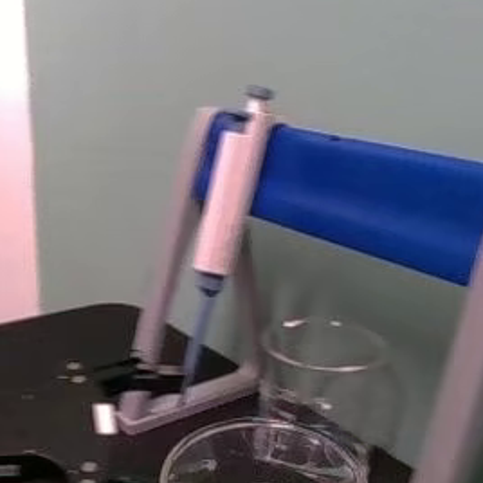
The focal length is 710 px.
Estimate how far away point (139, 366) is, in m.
0.42
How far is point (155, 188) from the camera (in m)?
0.81
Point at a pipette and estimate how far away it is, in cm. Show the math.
Location: (236, 168)
Edge pixels: (183, 399), (255, 87)
Apparent size = sqrt((255 - 183)^2 + (399 - 87)^2) = 320 px
Real size: about 22.1 cm
Distance = focal length * real size / apparent size = 710 * 22.1 / 320 = 49.0 cm
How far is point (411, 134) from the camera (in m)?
0.53
